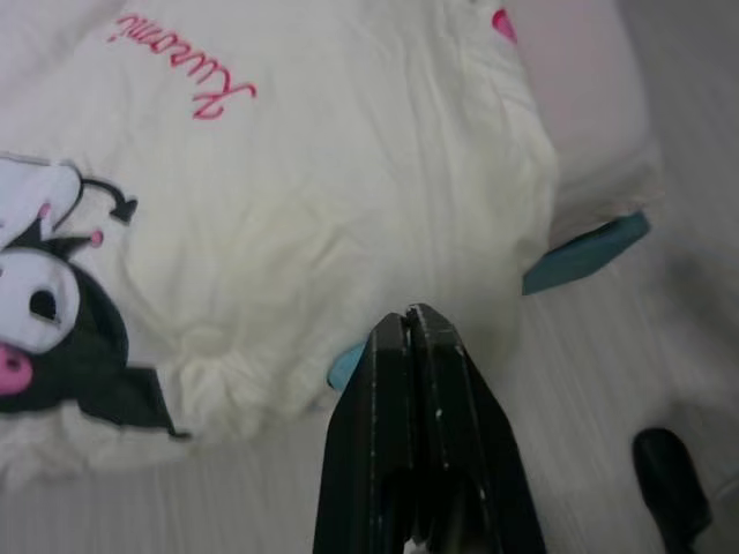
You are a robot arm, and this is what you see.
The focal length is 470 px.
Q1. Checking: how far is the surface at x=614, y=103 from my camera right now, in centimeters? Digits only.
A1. 38.0

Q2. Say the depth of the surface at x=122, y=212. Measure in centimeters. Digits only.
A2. 32.0

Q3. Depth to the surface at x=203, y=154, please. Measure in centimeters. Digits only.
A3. 32.9

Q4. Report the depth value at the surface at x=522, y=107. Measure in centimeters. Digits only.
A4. 35.3

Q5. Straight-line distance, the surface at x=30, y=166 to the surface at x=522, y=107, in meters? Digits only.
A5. 0.362

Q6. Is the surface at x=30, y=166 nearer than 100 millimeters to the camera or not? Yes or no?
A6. no

